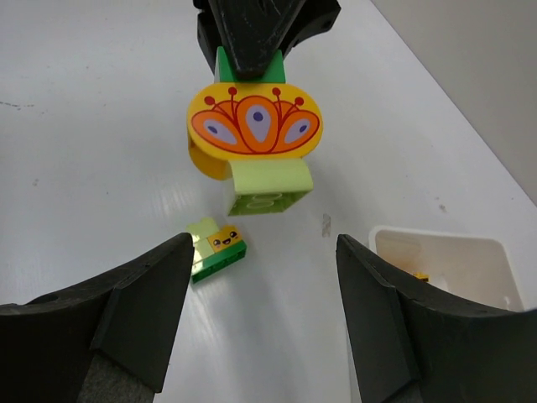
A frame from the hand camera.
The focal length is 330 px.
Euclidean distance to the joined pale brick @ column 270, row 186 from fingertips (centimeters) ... 3.2
